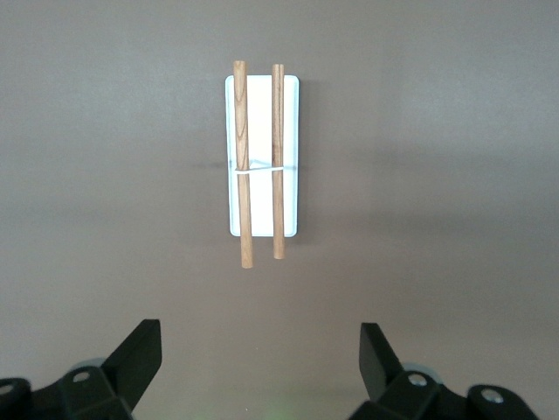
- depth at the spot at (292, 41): 0.48 meters
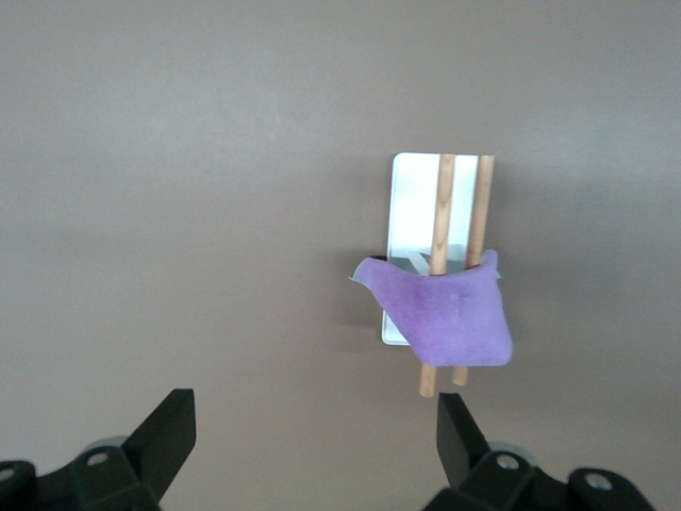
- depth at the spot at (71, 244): 0.52 meters
